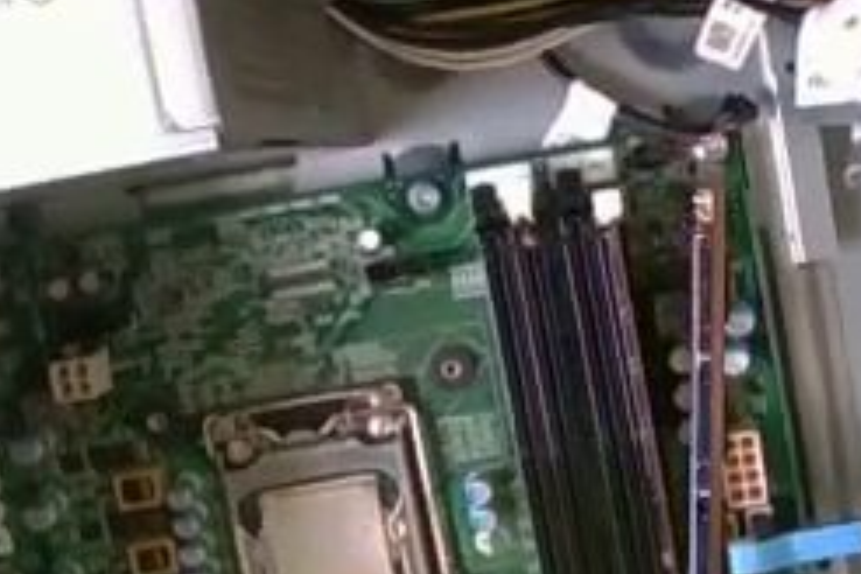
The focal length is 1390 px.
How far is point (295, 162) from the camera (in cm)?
35.0
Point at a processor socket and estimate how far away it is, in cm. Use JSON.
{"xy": [330, 474], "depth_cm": 34.5}
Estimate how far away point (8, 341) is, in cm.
34.5
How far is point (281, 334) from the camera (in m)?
0.35
